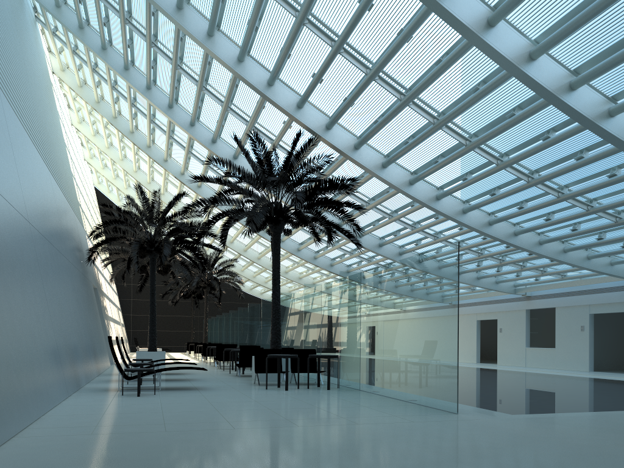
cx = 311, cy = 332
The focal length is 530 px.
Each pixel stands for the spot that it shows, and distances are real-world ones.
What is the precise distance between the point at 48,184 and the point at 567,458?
13.6 meters

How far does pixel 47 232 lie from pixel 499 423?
33.3ft

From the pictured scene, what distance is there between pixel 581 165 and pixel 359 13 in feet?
18.8

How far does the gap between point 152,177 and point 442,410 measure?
26989 millimetres

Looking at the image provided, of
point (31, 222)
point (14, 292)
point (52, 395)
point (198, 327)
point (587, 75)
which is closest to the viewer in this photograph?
point (14, 292)

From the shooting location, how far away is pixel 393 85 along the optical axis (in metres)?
12.0

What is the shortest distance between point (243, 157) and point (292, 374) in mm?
10416

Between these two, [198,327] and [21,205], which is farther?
[198,327]

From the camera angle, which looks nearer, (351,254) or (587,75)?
(587,75)

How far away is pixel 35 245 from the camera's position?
9863mm

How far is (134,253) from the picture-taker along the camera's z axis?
1783cm

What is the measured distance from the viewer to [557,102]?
31.5ft

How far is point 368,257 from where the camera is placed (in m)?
25.4

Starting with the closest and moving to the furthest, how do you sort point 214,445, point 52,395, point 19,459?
point 19,459 < point 214,445 < point 52,395

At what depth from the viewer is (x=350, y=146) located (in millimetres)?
14910

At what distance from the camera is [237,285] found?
114 ft

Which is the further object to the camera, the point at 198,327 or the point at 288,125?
the point at 198,327

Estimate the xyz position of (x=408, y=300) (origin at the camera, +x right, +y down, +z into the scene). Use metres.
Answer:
(1.76, -0.60, 9.71)

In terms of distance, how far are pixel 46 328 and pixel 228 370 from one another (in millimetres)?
9843

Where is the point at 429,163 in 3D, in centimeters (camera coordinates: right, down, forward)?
(325, -471, 1472)

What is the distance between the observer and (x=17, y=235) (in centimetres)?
842

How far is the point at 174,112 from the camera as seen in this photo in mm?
19427

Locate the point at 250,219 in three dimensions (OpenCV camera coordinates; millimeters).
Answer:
(-1494, -2761, 12961)
